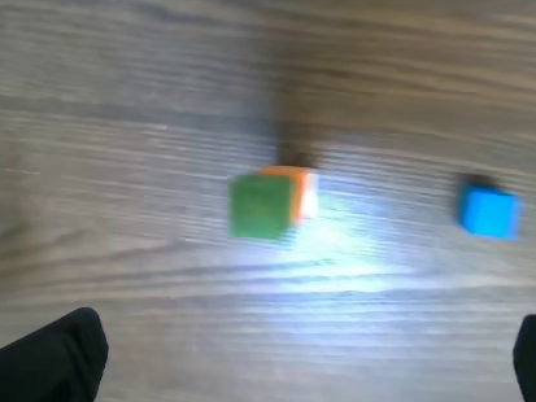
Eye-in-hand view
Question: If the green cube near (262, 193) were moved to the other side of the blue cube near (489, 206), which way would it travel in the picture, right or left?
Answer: Right

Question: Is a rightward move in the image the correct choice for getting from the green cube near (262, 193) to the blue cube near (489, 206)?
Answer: Yes

